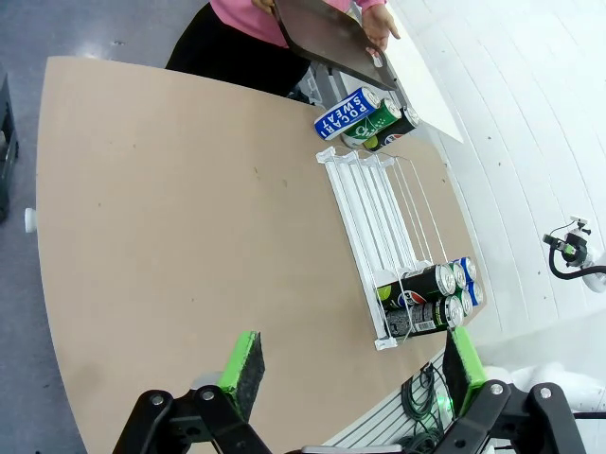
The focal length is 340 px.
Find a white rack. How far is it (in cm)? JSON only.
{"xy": [371, 184], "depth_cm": 72.6}
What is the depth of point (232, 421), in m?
0.09
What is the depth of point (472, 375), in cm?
9.3
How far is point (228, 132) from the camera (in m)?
0.51
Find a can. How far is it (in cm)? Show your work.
Location: (363, 101)
Opposite edges: (339, 103), (354, 124)
Size in the image = sqrt((354 - 339)**2 + (124 - 103)**2) = 26 px
True size ~ 4.9 cm
Distance = focal length * true size / size in the image = 340 * 4.9 / 26 = 64.1 cm
